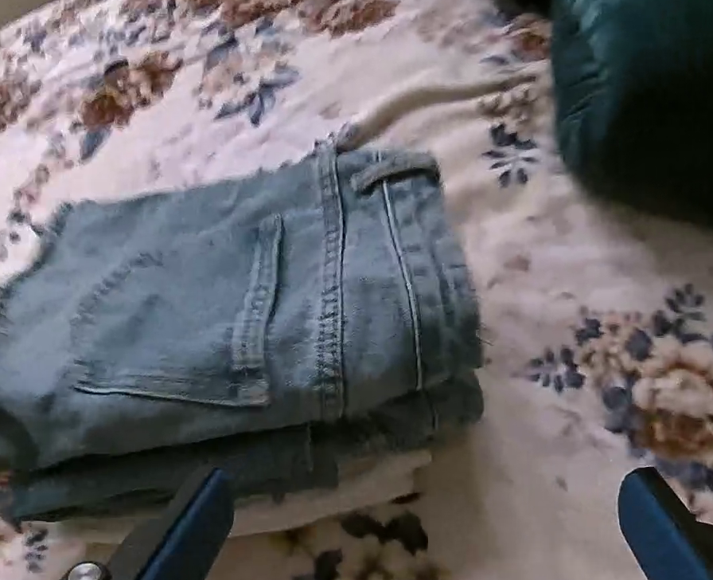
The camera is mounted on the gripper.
Which has the larger distance to the camera, pixel (348, 320) or pixel (687, 204)? pixel (687, 204)
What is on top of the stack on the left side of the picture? Folded blue-grey denim jeans
Is it more than 60 centimeters from the camera to pixel (544, 366)? no
For my depth test, please say which of the pants located at (238, 311) and pixel (241, 571) is the farther object. pixel (241, 571)
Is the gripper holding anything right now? No, the gripper's fingers are open with nothing held between them.
Tell me how far it is between pixel (138, 131) and pixel (79, 166). Report lengths in cm. 9.0 centimeters
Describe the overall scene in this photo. A stack of folded clothes, with blue-grey denim on top and a cream layer at the bottom, sits on a pale fabric with a floral pattern. A dark green, soft-looking object is partly visible in the upper right corner. Two dark gripper fingers reach in from the bottom edge.
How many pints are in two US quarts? Four pints
